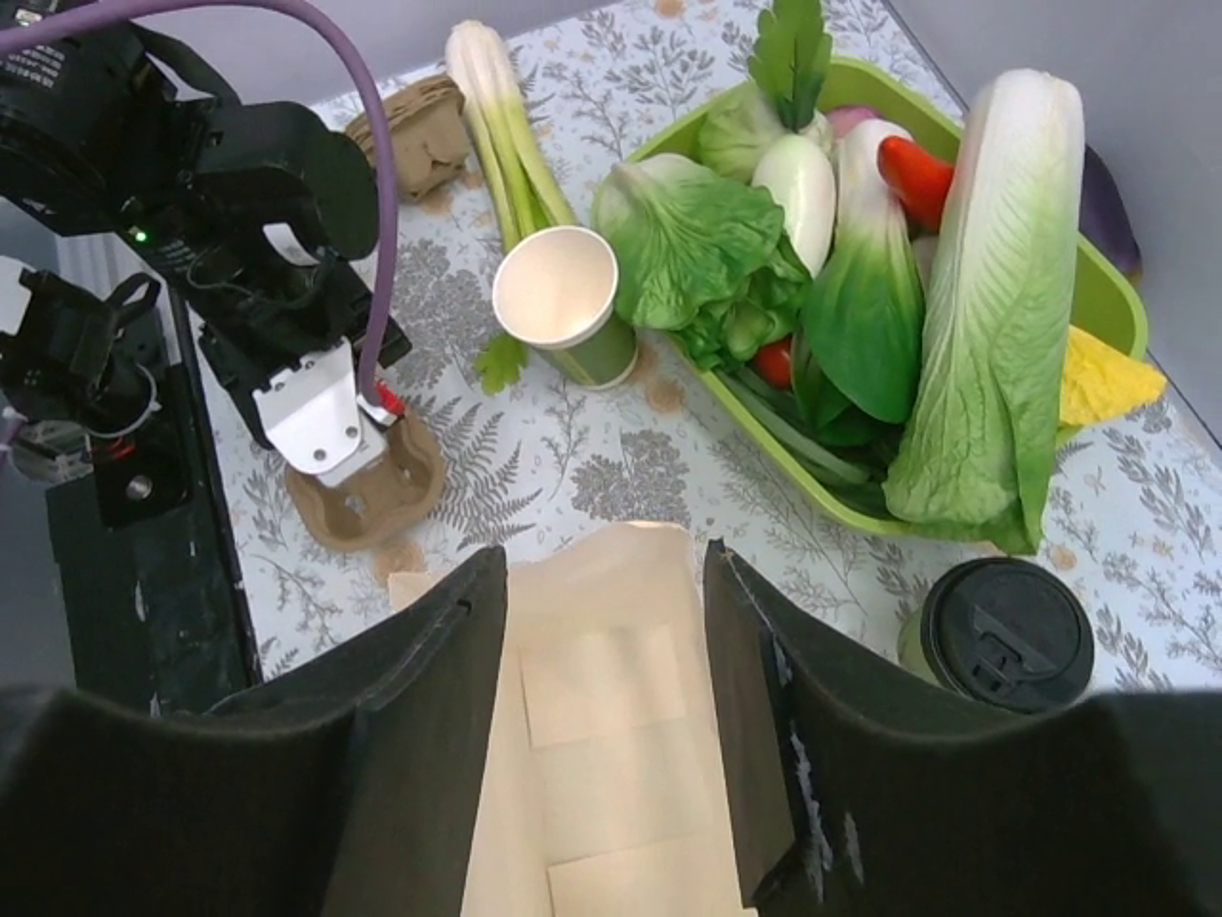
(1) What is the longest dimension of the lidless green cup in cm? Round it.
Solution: Around 11 cm long.
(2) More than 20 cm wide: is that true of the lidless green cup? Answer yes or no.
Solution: No
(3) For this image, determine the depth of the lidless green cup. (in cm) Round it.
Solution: Roughly 51 cm.
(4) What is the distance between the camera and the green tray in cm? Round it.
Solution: It's 51 cm away.
